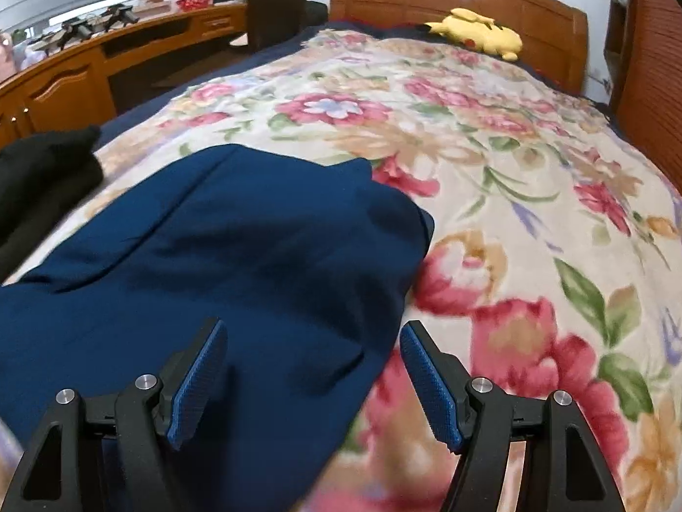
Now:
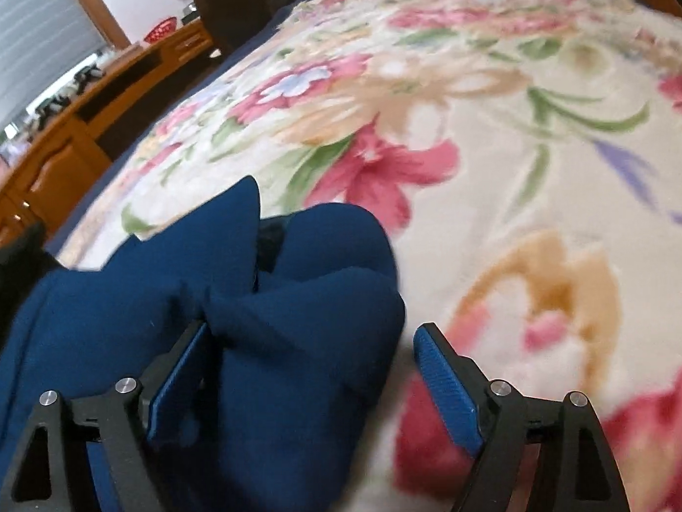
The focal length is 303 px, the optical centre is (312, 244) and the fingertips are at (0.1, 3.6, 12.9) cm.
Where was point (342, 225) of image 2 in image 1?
[384, 194]
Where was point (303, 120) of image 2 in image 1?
[348, 138]
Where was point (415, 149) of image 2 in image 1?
[417, 178]
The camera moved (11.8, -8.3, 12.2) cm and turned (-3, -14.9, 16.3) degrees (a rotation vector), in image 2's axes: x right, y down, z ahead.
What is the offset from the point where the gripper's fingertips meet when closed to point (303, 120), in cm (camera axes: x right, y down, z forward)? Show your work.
In image 1: (348, 138)
Lens distortion: small
Without the rotation = (348, 138) rotated by (3, 14.9, -16.3) degrees = (396, 96)
Parallax in x = 396 - 303 = 93 px
Pixels from centre = 396 - 312 = 84 px
Depth = (focal length · move right - pixels from centre · move ahead) / parallax = (303 · 11.8 - 84 · 12.2) / 93 = (3575.4 - 1024.8) / 93 = 2550.6 / 93 = 27.4 cm
Right of the camera ≈ -0.9 cm
Down from the camera ≈ -11.9 cm
Offset = (right, down, depth) - fingertips = (-0.9, -11.9, 27.4) - (0.1, 3.6, 12.9) = (-1.0, -15.5, 14.5) cm
Between the fingers? no
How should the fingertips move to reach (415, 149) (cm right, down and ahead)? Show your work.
In image 1: (417, 178)
Lens distortion: small
Without the rotation = (417, 178) rotated by (3, 14.9, -16.3) degrees = (488, 108)
Parallax in x = 488 - 415 = 73 px
Pixels from centre = 488 - 312 = 176 px
Depth = (focal length · move right - pixels from centre · move ahead) / parallax = (303 · 11.8 - 176 · 12.2) / 73 = (3575.4 - 2147.2) / 73 = 1428.2 / 73 = 19.6 cm
Right of the camera ≈ 7.2 cm
Down from the camera ≈ -6.6 cm
Offset = (right, down, depth) - fingertips = (7.2, -6.6, 19.6) - (0.1, 3.6, 12.9) = (7.1, -10.2, 6.7) cm
Between the fingers? no
